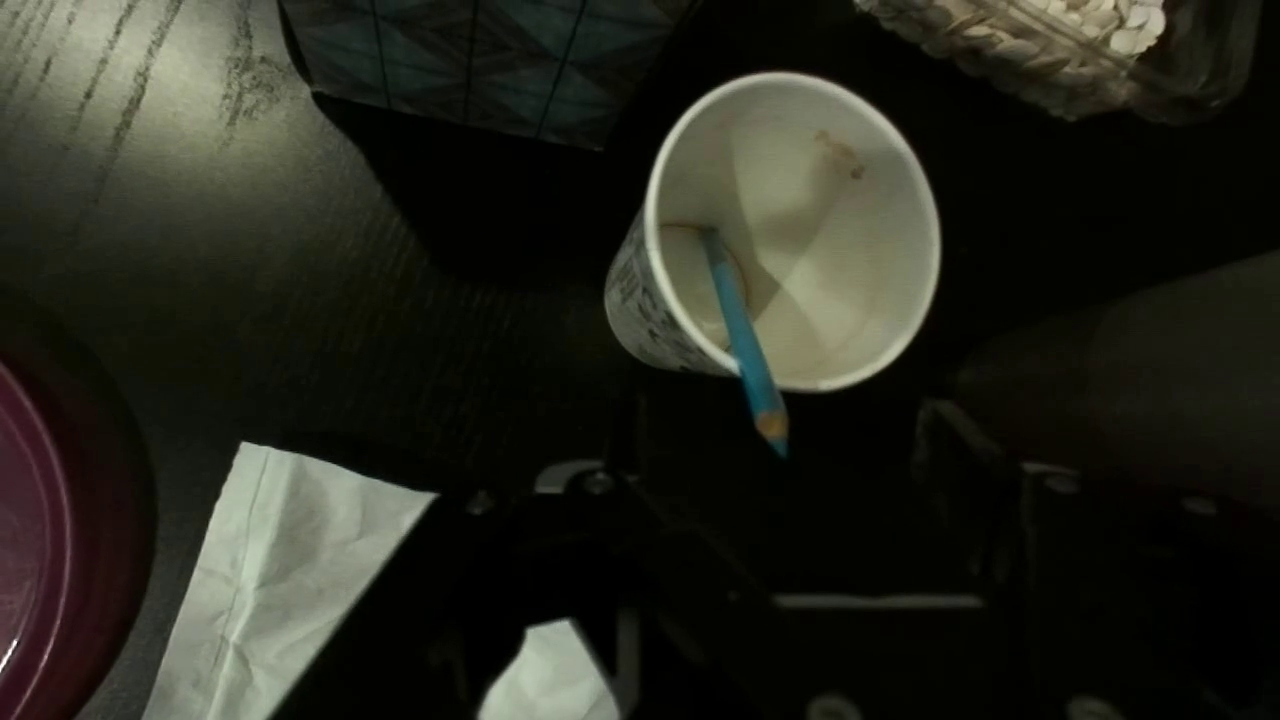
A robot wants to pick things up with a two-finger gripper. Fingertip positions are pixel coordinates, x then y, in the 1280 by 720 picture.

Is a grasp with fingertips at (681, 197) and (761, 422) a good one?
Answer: No

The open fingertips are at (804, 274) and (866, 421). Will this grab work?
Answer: Yes

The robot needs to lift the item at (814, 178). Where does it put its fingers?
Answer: [[663, 360], [946, 291]]

